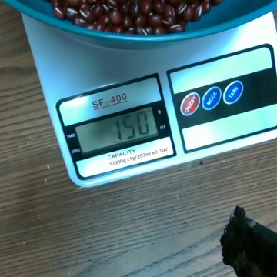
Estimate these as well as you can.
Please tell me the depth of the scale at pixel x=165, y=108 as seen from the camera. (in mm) 165 mm.
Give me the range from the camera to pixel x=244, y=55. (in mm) 165 mm.
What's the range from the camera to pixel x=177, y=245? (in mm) 192 mm.
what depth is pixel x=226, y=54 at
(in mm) 164 mm.
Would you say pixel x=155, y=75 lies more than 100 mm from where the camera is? Yes.
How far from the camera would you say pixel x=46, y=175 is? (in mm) 179 mm.
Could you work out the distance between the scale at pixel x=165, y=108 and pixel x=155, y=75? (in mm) 22 mm.
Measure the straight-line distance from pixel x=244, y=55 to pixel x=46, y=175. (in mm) 157 mm.
